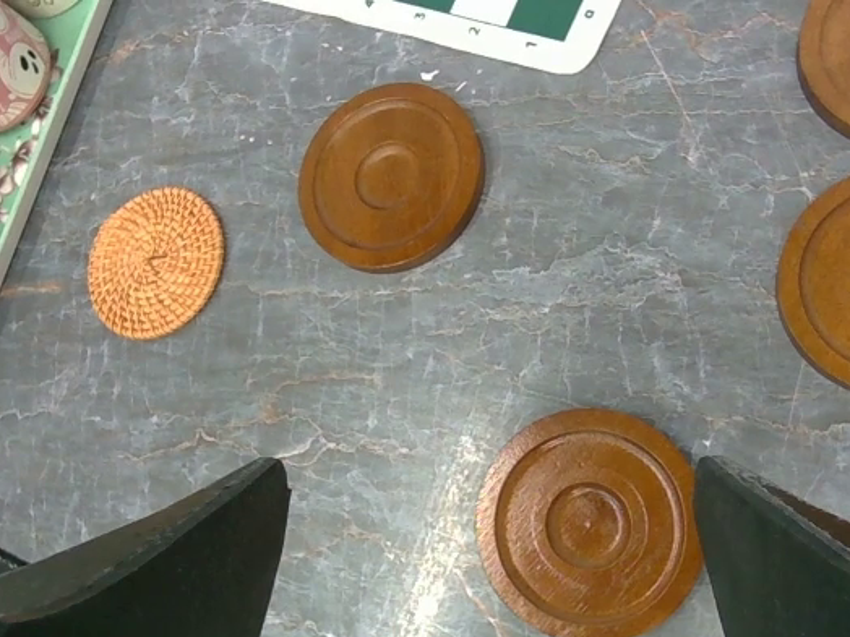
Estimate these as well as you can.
If the hand keeps moving straight where it points, how far until the fingertips are level with the wooden coaster at x=591, y=524, in centimeters? 8.0 cm
teleop check: sideways distance from claw to the wooden coaster at x=591, y=524, in centimeters? 4.6 cm to the right
